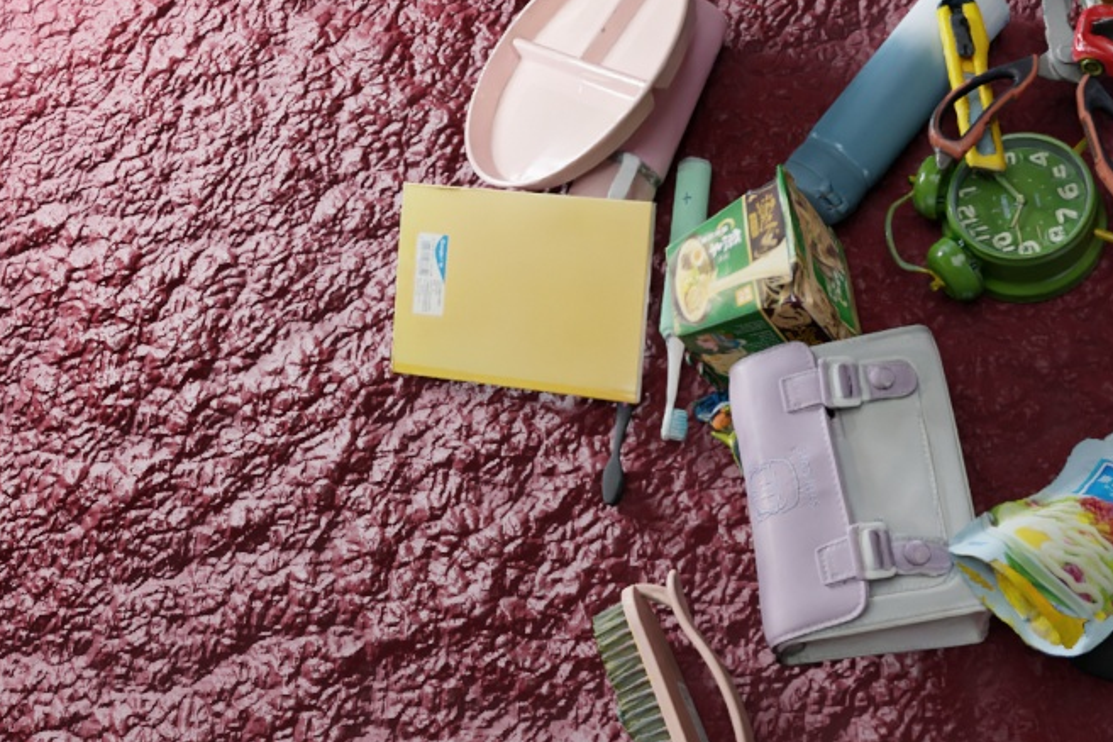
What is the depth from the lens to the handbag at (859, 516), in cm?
100.6
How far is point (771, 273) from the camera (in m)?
1.029
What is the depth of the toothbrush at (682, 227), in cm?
113.8
